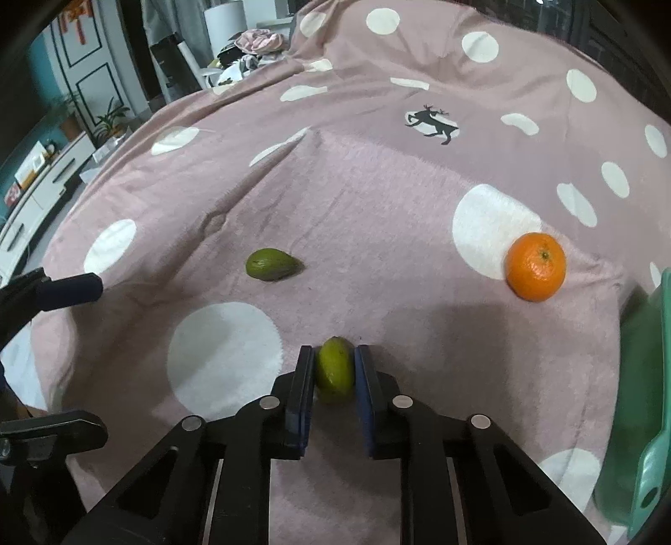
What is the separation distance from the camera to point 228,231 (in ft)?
0.50

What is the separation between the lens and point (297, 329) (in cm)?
13.8

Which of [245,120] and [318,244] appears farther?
[245,120]

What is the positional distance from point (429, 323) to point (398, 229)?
0.07 m

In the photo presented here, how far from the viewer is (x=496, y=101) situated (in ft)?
0.95

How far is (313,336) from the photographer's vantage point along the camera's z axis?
13.5 centimetres

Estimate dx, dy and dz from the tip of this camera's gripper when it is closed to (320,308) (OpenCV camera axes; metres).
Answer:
(-0.008, -0.024, 0.014)

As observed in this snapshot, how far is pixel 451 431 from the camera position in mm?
65

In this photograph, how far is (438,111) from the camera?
0.27m

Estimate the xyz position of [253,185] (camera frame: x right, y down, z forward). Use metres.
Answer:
(-0.055, -0.070, 0.164)

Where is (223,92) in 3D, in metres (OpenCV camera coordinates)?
(-0.176, -0.313, 0.302)

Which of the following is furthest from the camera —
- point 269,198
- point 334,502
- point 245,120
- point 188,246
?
point 245,120

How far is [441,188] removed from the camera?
0.16m

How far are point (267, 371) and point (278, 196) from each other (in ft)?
0.38

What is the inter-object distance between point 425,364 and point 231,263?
0.13 metres

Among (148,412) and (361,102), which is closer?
(148,412)

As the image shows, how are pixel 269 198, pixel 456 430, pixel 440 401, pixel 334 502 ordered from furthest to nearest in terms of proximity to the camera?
pixel 269 198, pixel 440 401, pixel 334 502, pixel 456 430

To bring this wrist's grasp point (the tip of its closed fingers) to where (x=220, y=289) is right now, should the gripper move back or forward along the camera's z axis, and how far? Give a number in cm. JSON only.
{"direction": "forward", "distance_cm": 2.0}

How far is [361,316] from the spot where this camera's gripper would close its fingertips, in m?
0.03

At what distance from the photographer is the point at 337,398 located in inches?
4.27

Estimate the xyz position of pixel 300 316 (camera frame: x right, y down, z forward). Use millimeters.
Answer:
(-18, 16, 141)

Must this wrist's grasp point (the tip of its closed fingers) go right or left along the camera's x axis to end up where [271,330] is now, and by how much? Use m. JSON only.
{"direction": "left", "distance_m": 0.035}

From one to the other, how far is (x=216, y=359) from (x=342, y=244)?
0.10 m

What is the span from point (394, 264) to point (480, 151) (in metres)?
0.20

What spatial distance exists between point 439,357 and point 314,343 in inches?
2.64

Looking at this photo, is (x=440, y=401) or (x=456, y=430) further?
(x=440, y=401)

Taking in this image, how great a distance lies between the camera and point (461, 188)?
0.508 feet
